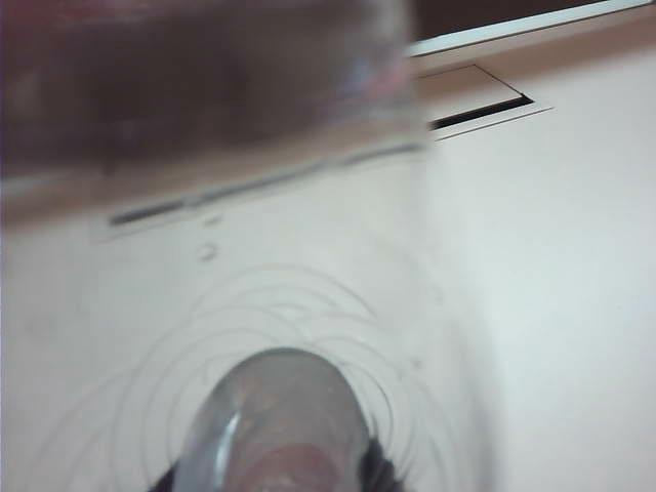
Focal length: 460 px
the spot at pixel (489, 454) or the spot at pixel (386, 226) in front ... the spot at pixel (489, 454)
range to the spot at pixel (377, 162) ... 0.370 meters
the spot at pixel (76, 195) z distance from camera ... 0.357 meters
the spot at pixel (431, 423) camera depth ... 0.215 meters
